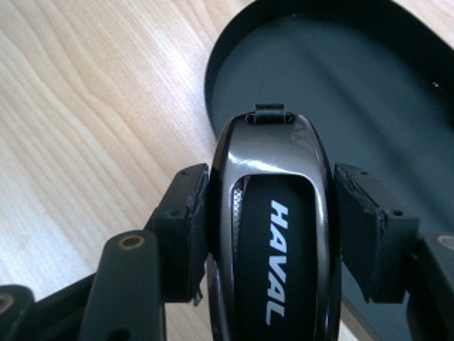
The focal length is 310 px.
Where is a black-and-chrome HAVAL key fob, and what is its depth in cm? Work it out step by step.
Pixel: (273, 262)
Opposite edges: (209, 222), (329, 222)
Span in pixels = 329 − 209 = 120 px
True span ≈ 3.4 cm
Depth = focal length × true span / span in pixels = 310 × 3.4 / 120 = 8.8 cm
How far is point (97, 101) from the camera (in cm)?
21.9
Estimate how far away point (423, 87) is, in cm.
21.7
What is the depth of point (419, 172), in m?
0.204
